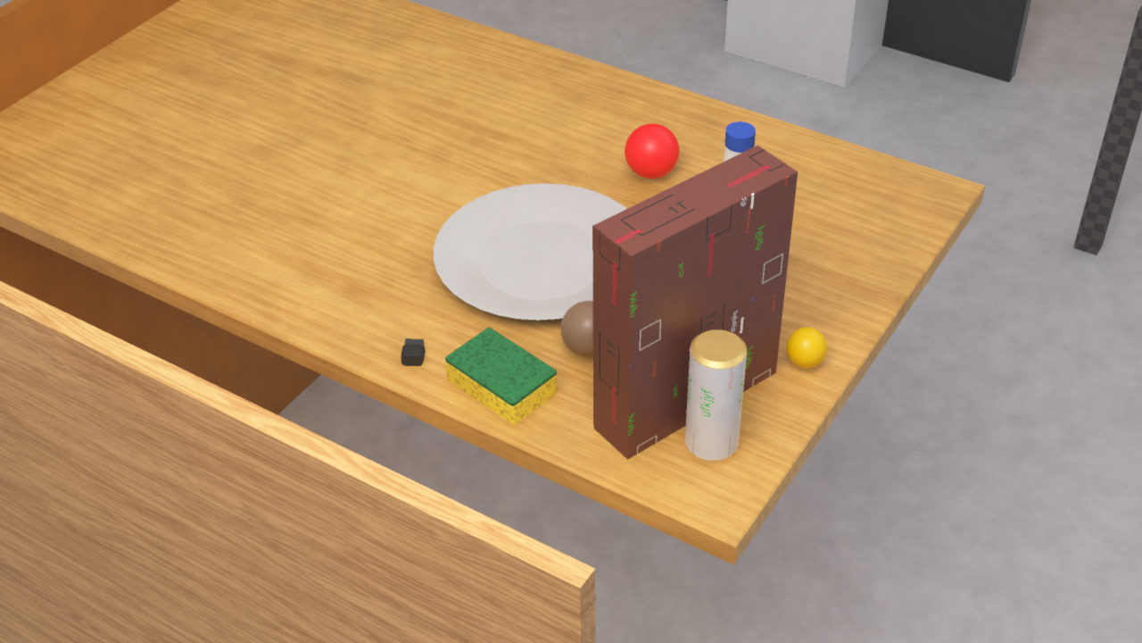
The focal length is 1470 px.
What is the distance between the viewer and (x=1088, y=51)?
3648mm

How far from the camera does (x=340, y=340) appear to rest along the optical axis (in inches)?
62.73

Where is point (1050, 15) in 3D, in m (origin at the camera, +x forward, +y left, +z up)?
(3.778, -1.230, 0.784)

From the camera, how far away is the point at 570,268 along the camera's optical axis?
5.488 ft

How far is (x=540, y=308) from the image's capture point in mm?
1611

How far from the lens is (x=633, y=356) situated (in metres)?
1.37

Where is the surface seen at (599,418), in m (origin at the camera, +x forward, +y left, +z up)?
(1.469, -0.028, -0.097)

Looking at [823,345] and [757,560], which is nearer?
[823,345]

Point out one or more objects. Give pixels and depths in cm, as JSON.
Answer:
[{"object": "box", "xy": [687, 290], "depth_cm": 136.4}]

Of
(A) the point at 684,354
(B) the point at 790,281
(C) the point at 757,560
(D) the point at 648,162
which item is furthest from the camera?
(C) the point at 757,560

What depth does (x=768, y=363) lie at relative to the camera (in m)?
1.52

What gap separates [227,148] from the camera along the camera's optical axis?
1865 mm

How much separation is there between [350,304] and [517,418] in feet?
0.88

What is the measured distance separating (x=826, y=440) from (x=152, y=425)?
1.67 metres

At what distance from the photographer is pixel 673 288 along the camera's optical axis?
134.8 centimetres

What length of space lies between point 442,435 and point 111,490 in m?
1.36

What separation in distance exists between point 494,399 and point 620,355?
17.6cm

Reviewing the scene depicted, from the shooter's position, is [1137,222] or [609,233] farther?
[1137,222]
